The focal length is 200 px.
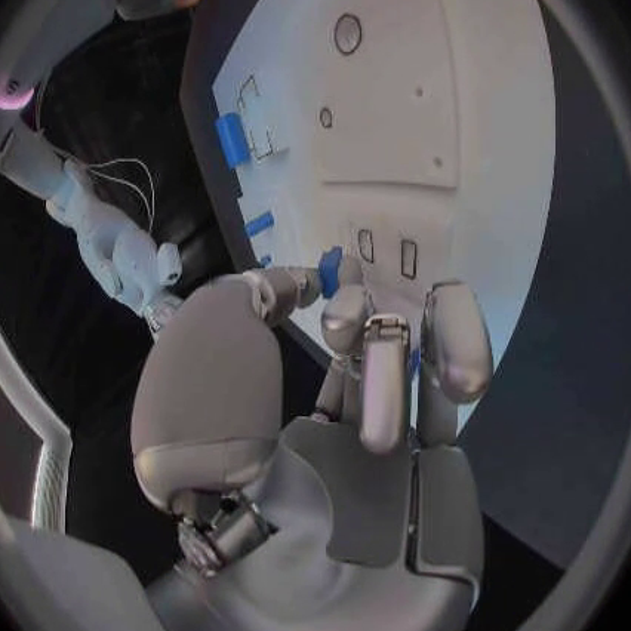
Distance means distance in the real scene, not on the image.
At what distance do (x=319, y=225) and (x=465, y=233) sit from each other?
132 millimetres

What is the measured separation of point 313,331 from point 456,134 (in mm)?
292

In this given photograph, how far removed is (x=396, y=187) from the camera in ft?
0.378

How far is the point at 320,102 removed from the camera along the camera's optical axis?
11.3 cm

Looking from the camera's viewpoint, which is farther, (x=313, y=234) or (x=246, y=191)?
(x=246, y=191)

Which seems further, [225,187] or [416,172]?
[225,187]

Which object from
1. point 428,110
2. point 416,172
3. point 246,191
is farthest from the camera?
point 246,191

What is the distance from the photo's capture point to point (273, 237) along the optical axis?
271 mm

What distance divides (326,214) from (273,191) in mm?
94

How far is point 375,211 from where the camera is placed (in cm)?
13.2

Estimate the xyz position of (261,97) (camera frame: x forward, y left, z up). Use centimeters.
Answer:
(13.9, 4.8, 16.2)

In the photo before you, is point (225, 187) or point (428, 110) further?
point (225, 187)

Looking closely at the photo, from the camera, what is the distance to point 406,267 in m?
0.132

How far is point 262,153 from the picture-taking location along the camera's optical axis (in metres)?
0.174

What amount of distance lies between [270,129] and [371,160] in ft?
0.348

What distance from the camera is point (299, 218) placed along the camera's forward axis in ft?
0.687

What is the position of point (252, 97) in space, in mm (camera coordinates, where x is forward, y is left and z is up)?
(143, 59, 169)

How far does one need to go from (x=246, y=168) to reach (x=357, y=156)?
0.671 feet

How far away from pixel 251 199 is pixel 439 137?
0.268 meters

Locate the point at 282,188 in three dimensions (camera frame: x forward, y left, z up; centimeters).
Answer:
(21.0, 3.7, 11.5)

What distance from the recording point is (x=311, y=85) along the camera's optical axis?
0.108 metres

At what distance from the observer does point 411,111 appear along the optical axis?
0.078 meters

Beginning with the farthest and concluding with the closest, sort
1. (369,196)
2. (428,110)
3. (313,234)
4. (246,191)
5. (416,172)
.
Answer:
(246,191) → (313,234) → (369,196) → (416,172) → (428,110)
